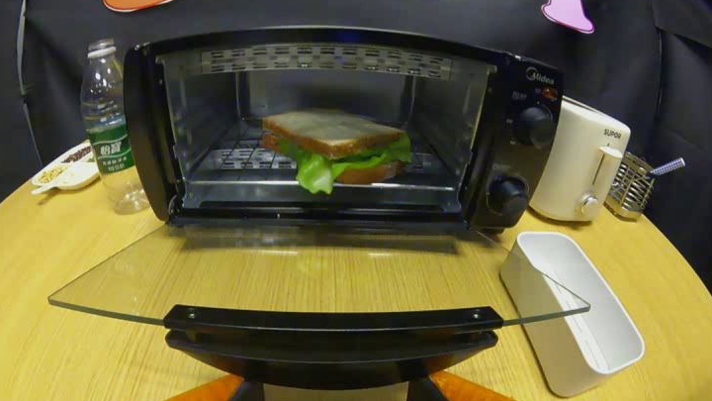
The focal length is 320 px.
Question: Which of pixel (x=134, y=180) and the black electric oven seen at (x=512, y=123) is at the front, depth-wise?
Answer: It's the black electric oven seen at (x=512, y=123).

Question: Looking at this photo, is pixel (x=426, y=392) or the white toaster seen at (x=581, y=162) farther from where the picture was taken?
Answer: The white toaster seen at (x=581, y=162) is more distant.

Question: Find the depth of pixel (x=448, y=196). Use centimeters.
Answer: Its depth is about 26.6 centimeters.

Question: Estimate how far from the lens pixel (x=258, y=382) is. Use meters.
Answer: It's 0.115 meters away.

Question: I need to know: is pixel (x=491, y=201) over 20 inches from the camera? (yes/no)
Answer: no

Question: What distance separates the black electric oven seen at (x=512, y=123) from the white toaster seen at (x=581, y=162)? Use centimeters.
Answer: Approximately 14.3 centimeters.

